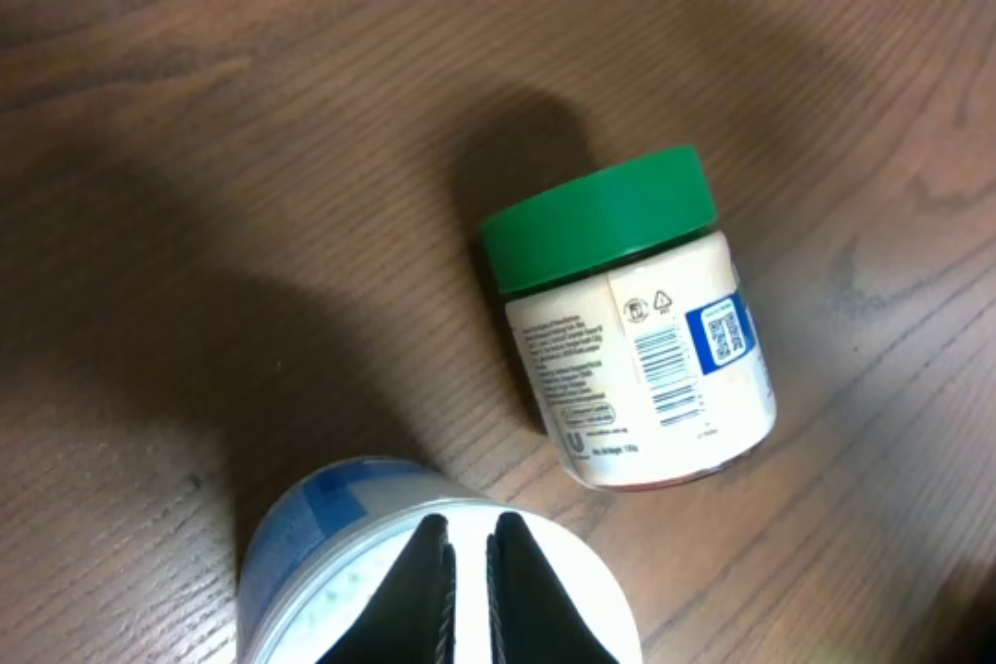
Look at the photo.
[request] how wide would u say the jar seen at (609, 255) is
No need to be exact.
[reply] 6cm.
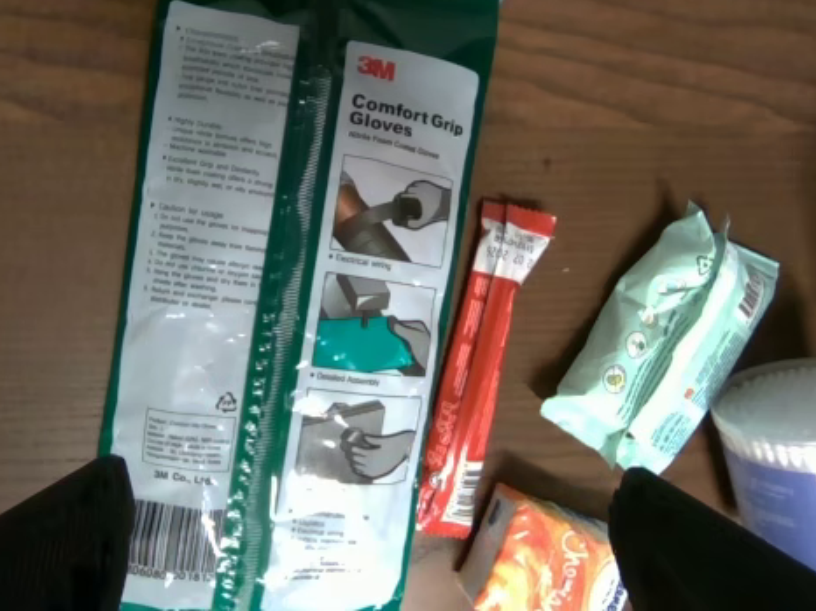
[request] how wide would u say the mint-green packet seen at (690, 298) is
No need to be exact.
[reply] 7cm.
